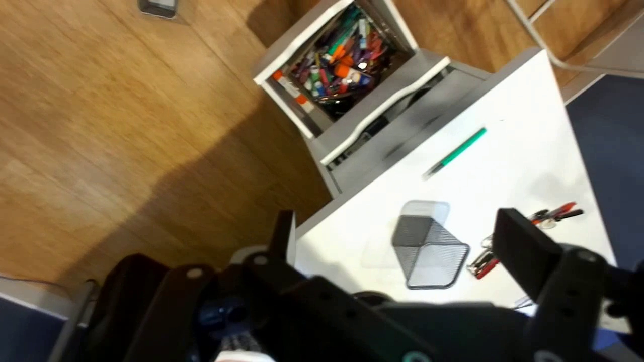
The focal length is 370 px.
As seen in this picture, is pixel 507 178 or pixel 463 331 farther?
pixel 507 178

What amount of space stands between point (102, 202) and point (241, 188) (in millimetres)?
473

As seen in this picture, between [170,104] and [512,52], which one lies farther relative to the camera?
[512,52]

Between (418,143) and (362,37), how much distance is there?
33.8 centimetres

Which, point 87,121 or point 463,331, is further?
point 87,121

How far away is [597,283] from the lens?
9.8cm

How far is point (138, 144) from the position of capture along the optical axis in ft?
4.023

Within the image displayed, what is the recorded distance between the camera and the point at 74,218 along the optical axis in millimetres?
1293

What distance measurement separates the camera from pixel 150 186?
1.299 metres

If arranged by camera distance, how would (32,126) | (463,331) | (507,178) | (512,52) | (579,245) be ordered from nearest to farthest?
1. (463,331)
2. (507,178)
3. (579,245)
4. (32,126)
5. (512,52)

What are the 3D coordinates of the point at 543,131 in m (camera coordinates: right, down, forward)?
(0.392, -0.092, 0.661)

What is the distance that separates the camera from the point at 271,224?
1.483m

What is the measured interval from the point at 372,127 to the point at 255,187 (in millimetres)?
680

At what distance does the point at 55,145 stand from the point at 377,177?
109.4 centimetres

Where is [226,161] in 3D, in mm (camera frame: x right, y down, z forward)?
(-351, -79, 1317)

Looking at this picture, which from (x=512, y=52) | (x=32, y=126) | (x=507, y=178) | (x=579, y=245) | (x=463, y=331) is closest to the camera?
(x=463, y=331)

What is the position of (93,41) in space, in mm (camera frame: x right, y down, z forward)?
(-670, -412, 1071)

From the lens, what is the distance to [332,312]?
0.283ft

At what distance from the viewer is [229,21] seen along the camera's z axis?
112.4 cm

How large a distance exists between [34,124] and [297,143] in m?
0.819

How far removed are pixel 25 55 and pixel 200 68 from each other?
473mm

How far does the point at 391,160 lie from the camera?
653mm

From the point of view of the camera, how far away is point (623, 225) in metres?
1.055
